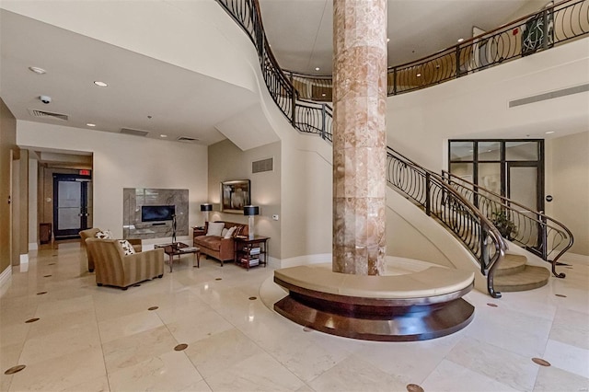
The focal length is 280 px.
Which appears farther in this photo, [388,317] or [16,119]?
[16,119]

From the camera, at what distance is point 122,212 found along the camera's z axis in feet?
26.0

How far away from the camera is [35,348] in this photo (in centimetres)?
288

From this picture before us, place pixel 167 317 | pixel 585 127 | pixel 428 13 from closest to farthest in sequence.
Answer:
pixel 167 317 → pixel 585 127 → pixel 428 13

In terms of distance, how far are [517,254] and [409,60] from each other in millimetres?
7663

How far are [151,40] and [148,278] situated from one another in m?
3.94

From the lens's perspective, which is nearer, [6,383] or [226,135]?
[6,383]

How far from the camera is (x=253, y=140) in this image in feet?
22.1

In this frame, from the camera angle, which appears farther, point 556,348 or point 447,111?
point 447,111

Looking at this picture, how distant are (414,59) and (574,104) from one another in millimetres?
6072

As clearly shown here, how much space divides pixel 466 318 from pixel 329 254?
3679 mm

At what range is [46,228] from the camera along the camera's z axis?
9750mm

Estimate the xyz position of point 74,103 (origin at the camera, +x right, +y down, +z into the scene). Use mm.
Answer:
(-4195, -1760, 5293)

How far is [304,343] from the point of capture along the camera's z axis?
9.68 feet

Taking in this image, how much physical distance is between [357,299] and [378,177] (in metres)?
1.65

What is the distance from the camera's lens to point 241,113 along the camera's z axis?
5.87m

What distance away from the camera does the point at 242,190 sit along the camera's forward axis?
7.46 meters

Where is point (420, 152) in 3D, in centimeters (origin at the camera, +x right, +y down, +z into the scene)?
(338, -117, 747)

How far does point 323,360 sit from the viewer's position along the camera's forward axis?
2646mm

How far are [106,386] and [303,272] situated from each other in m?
2.23

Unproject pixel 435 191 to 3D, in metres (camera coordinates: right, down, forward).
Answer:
(3.62, -0.11, 7.14)

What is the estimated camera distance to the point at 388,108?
7.91m

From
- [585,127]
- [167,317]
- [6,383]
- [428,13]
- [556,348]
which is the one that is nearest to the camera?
[6,383]
